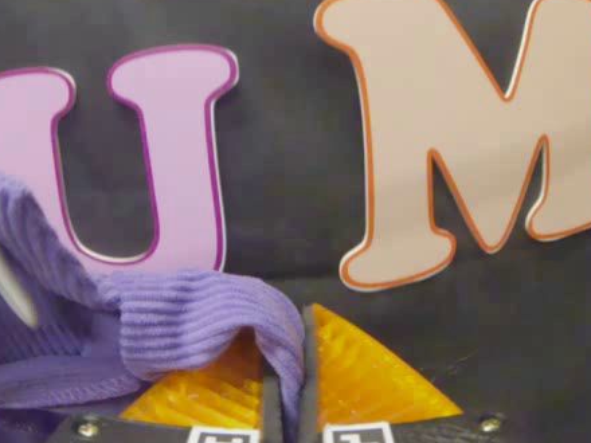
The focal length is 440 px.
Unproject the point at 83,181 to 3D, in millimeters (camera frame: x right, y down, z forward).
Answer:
(-199, -34, 369)

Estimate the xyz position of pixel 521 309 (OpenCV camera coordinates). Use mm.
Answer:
(239, 120, 411)

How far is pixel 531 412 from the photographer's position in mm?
435

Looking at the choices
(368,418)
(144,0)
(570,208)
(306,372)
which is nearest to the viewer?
(368,418)

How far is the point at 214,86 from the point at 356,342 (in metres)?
0.291

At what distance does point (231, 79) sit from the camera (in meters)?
0.342

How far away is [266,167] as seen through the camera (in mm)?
361

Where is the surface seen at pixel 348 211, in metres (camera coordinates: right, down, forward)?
(0.046, -0.009, 0.373)

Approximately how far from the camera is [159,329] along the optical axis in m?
0.110

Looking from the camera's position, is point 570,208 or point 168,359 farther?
point 570,208

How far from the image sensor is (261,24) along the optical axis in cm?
33.4

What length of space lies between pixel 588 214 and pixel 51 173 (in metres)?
0.558

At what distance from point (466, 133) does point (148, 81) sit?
0.291 m

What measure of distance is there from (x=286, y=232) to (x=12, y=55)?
335 millimetres

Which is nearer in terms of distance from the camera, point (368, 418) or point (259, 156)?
point (368, 418)

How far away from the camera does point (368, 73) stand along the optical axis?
339 millimetres

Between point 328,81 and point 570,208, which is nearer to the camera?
point 328,81

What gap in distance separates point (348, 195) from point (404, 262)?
0.296ft

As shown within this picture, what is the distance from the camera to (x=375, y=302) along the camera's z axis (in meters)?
0.396

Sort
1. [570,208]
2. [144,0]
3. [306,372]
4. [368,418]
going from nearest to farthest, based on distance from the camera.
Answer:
[368,418], [306,372], [144,0], [570,208]

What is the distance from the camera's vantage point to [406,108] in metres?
0.349

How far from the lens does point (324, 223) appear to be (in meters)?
0.375

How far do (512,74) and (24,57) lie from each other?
18.92 inches
